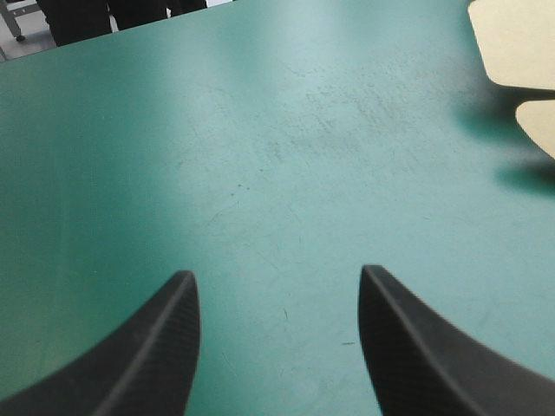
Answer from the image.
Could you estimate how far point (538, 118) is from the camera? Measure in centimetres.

38.8cm

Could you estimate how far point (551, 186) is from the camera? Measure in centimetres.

38.8cm

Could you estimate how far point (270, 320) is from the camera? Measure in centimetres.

32.8cm

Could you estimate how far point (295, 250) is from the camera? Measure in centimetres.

37.0cm

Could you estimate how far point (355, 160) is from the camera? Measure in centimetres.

44.0cm

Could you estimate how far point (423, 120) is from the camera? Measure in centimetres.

47.3cm

